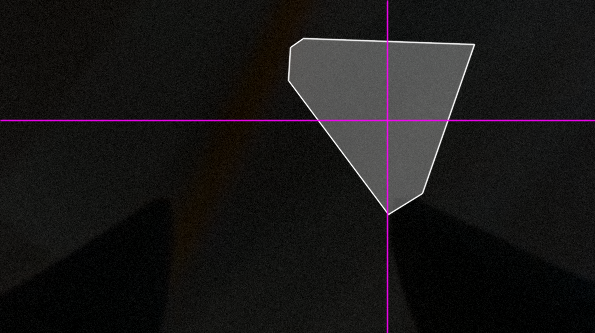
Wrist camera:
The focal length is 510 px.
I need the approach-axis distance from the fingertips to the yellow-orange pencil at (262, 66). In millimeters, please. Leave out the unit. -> 21
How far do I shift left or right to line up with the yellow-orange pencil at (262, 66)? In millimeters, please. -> 4 left
